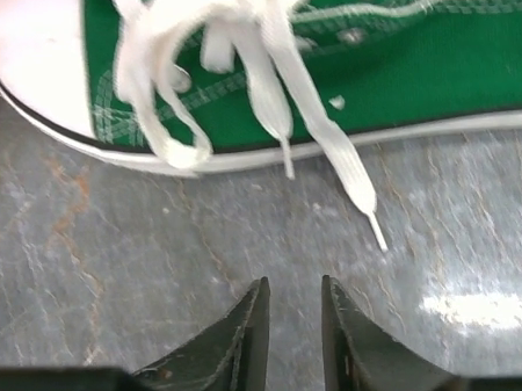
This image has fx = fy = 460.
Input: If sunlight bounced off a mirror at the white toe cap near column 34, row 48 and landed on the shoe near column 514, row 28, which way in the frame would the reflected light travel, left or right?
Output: Right.
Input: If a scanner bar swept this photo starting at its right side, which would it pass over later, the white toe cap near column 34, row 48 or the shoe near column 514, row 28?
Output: The white toe cap.
